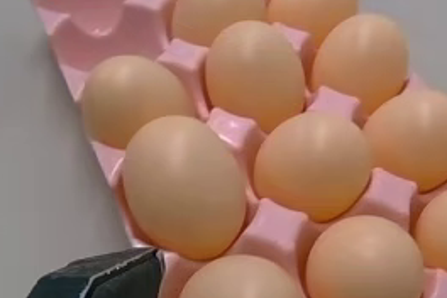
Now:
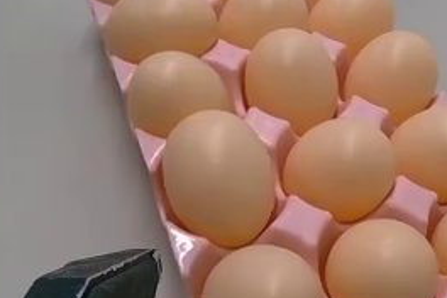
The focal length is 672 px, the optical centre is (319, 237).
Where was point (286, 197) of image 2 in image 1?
[258, 200]
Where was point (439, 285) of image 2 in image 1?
[426, 280]
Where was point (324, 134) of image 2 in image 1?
[292, 130]
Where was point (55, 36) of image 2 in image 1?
[4, 48]
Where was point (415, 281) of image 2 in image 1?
[401, 279]
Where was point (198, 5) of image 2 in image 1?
[150, 4]
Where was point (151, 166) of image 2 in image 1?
[112, 180]
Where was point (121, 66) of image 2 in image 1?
[72, 75]
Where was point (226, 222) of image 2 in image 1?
[195, 234]
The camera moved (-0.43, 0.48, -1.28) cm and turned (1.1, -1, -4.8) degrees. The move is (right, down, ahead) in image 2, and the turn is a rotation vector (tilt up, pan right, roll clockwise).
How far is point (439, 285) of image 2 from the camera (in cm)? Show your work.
In image 1: (426, 280)
Lens distortion: small
Corrected for the turn = (426, 280) rotated by (-1.1, 1, 4.8) degrees = (434, 302)
Shift in y = 302 - 285 = 17 px
Pixels from centre = 302 - 237 = 65 px
Depth = (focal length × move down - pixels from centre × move ahead) / shift = (672 × 0.48 - 65 × (-1.28)) / 17 = (322.56 - (-83.2)) / 17 = 405.76 / 17 = 23.9 cm
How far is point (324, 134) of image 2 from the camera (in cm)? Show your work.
In image 1: (292, 130)
Lens distortion: small
Corrected for the turn = (292, 130) rotated by (-1.1, 1, 4.8) degrees = (312, 142)
Shift in x = 312 - 324 = -12 px
Pixels from centre = 312 - 319 = -7 px
Depth = (focal length × move right - pixels from centre × move ahead) / shift = (672 × (-0.43) - (-7) × (-1.28)) / (-12) = (-288.96 - 8.96) / (-12) = -297.92 / (-12) = 24.8 cm
